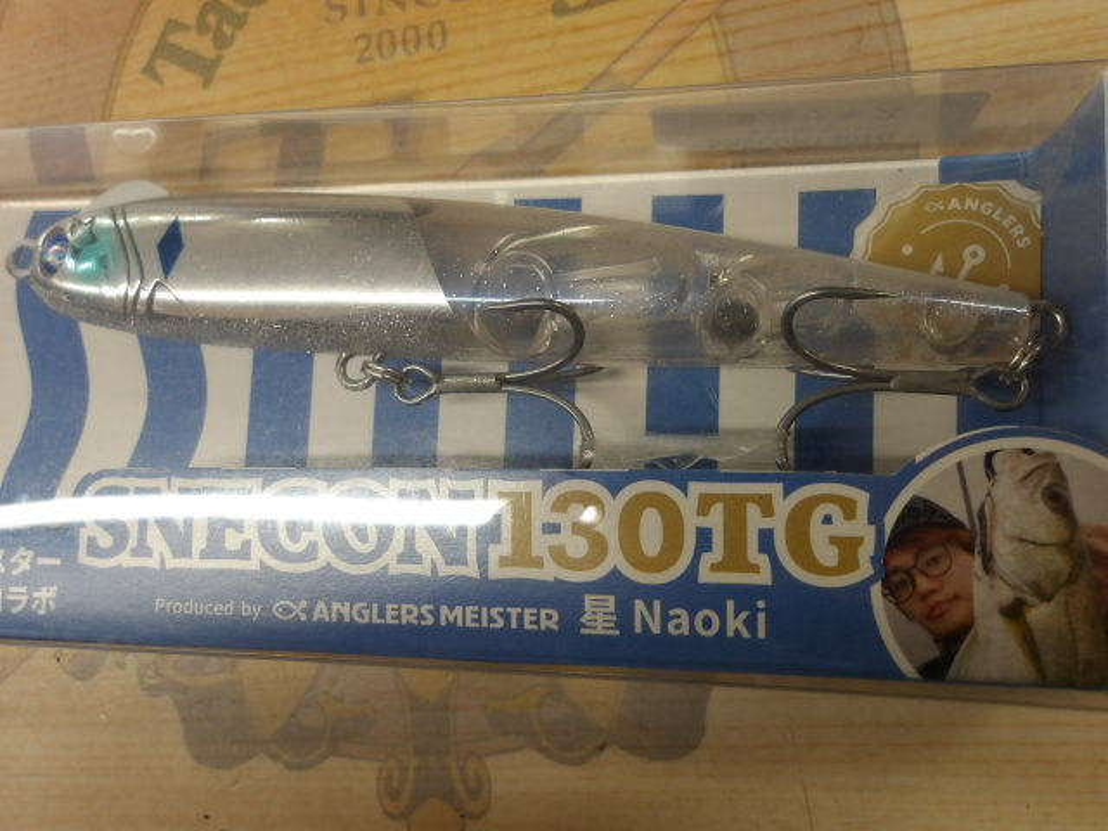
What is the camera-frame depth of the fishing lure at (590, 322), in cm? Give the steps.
Edges: (6, 255), (1021, 402)
Real span across the line of sight ≈ 12.9 cm
Span in pixels = √((1021 − 6)² + (402 − 255)²) = 1026 px
Focal length ≈ 860 px
Distance from the camera = focal length × real span / span in pixels = 860 × 12.9 / 1026 = 10.8 cm
